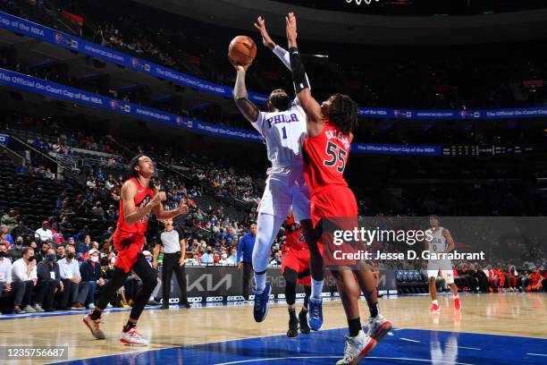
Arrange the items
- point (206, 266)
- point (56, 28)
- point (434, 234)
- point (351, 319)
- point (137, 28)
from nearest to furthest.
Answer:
point (351, 319), point (434, 234), point (206, 266), point (56, 28), point (137, 28)

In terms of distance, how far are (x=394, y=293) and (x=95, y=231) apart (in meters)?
10.8

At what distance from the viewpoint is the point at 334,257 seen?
4906mm

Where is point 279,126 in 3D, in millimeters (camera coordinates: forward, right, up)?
(6418, 64, 614)

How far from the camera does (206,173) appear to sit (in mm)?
31891

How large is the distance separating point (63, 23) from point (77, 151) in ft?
21.2

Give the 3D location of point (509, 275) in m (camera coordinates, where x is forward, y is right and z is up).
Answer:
(27.75, 11.24, -4.40)

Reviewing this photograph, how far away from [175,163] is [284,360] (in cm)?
2674

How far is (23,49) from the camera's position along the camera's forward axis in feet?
88.9

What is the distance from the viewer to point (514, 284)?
90.3ft

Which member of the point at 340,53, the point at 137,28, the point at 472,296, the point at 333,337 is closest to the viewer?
the point at 333,337

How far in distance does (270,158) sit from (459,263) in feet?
72.9

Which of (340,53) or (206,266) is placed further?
(340,53)

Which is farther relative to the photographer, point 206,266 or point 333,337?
point 206,266

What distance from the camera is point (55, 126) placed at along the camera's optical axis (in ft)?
88.6

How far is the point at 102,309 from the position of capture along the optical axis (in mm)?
7156

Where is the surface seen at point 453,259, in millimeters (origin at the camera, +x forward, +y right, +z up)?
(27156, 8378, -3597)

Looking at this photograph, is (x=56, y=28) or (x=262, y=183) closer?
(x=56, y=28)

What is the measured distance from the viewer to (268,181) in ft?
21.5

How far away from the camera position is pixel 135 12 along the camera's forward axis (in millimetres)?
36156

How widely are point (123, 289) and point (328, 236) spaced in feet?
30.9

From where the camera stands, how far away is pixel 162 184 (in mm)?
25844

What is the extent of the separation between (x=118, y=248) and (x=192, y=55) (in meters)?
31.2
